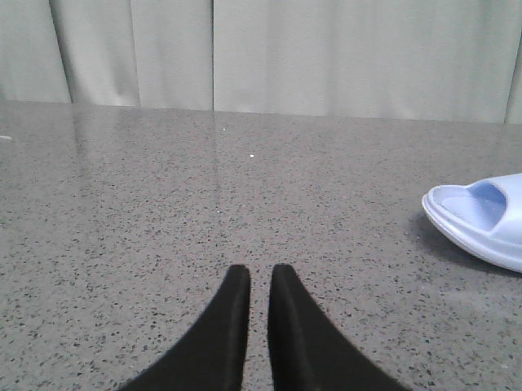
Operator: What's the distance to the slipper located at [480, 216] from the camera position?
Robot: 28.9 centimetres
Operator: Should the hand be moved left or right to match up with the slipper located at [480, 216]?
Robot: right
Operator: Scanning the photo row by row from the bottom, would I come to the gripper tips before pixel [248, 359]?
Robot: no
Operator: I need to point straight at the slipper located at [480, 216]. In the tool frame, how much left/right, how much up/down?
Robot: 15.9 centimetres right, 5.4 centimetres down
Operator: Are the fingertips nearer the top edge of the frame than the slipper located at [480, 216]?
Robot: no
